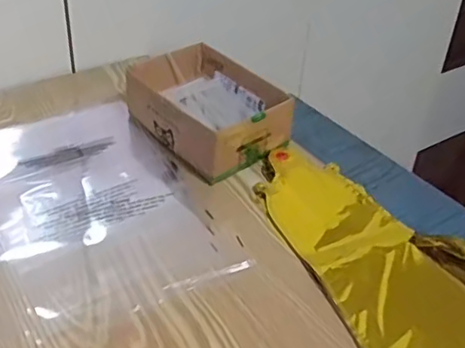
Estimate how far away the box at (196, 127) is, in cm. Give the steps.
Edge pixels: (139, 62), (258, 160)
Real span ≈ 18.8 cm
Span in the image = sqrt((258 - 139)^2 + (160 - 62)^2) = 154 px
Focal length ≈ 550 px
Distance from the camera = focal length * real span / span in the image = 550 * 18.8 / 154 = 67.1 cm
